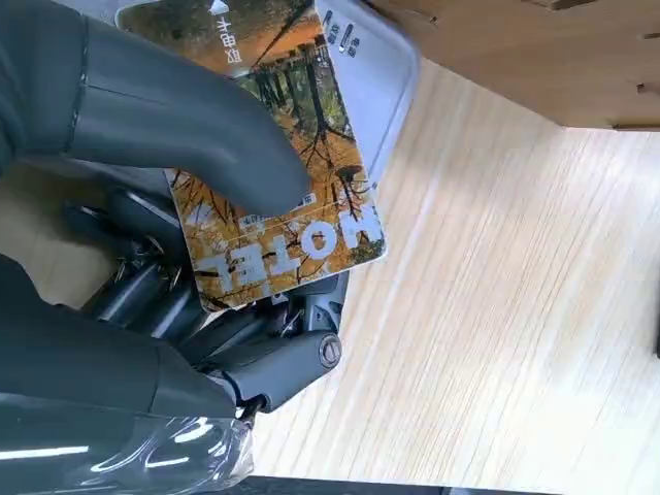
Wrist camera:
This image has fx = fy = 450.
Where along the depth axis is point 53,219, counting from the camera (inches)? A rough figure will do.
Depth: 6 in.

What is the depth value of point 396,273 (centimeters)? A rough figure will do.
20 cm.

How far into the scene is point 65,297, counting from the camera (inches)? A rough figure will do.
Roughly 6 in.

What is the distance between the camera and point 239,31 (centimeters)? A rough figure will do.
Point 239,31 sits about 12 cm away.

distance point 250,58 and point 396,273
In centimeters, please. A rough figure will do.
Close to 11 cm.

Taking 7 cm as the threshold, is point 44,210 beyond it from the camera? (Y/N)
Y

